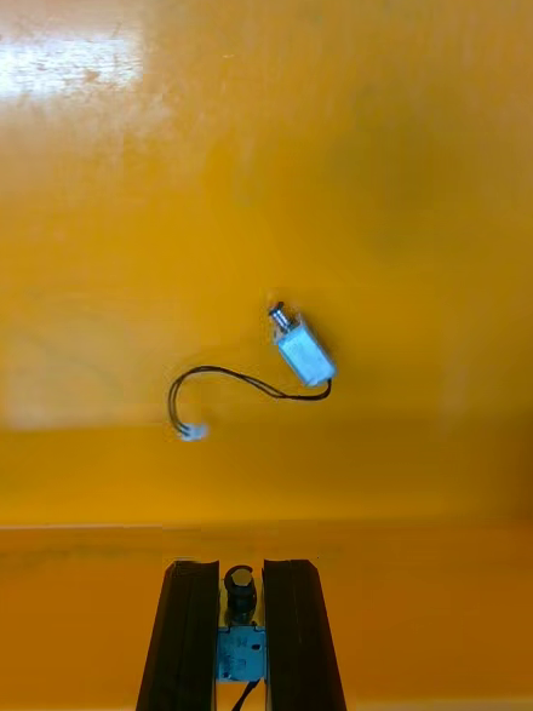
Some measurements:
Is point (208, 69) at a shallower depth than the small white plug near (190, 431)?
Yes
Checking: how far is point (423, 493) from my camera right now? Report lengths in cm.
Approx. 19.2 cm
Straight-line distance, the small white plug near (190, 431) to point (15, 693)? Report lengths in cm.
Approx. 9.6 cm
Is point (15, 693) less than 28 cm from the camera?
Yes
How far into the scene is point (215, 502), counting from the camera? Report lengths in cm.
Approx. 18.9 cm
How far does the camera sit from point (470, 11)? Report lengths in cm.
Approx. 11.7 cm
